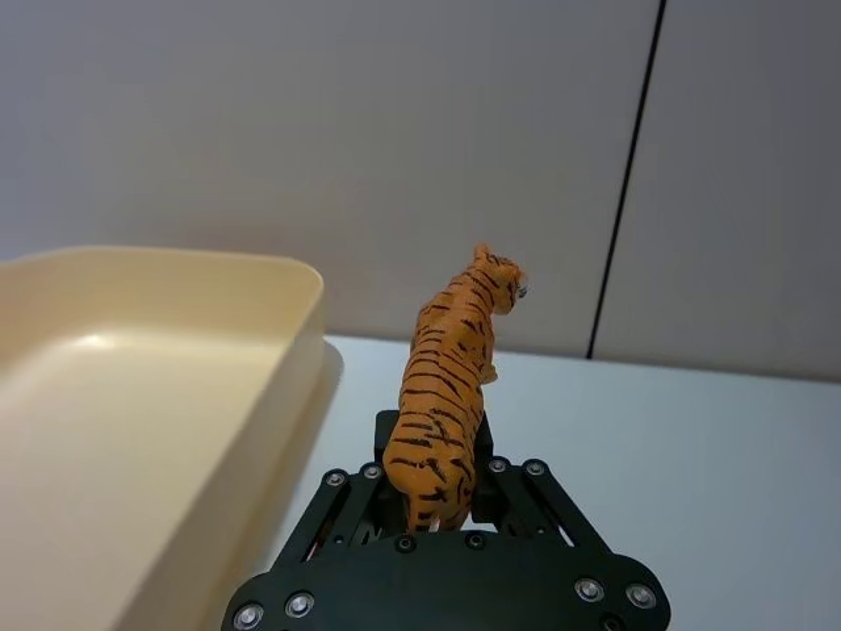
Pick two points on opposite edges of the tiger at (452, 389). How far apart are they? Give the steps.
True size ≈ 2.5 cm
Edge pixels: (402, 377), (482, 396)
Size in pixels = sqrt((482 - 402)^2 + (396 - 377)^2) = 82 px
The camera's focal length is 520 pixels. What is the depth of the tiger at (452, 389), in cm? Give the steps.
Depth = focal length * true size / size in pixels = 520 * 2.5 / 82 = 15.9 cm
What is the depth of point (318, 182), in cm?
38.5
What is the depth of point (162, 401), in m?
0.368
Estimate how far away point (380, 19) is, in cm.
32.0
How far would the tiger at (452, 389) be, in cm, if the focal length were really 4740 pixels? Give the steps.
Depth = focal length * true size / size in pixels = 4740 * 2.5 / 82 = 144.5 cm
